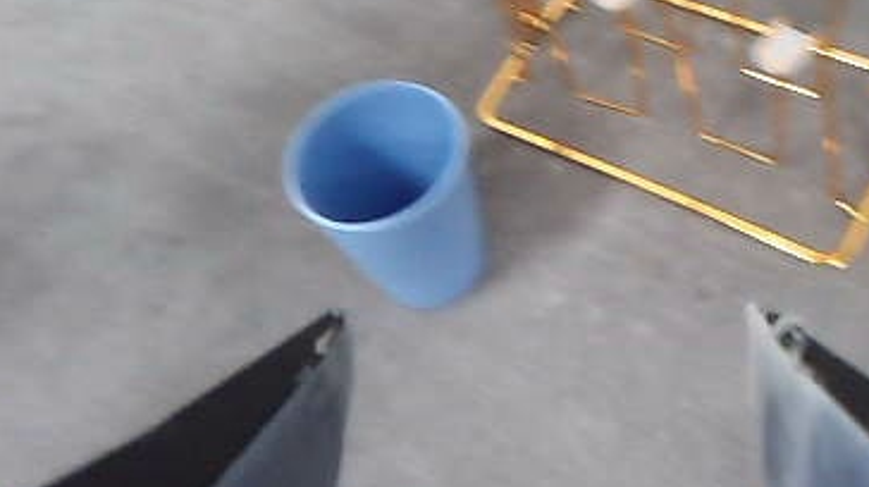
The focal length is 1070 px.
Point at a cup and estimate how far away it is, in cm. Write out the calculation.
Pixel: (376, 161)
Endpoints: (322, 105), (483, 261)
Size in pixels = √((483 - 322)² + (261 - 105)²) = 224 px
Physical size ≈ 11.4 cm
Distance from the camera = focal length · physical size / size in pixels = 1070 · 11.4 / 224 = 54.5 cm
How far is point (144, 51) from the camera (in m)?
0.704
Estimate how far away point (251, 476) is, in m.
0.095
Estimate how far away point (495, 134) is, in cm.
62.2
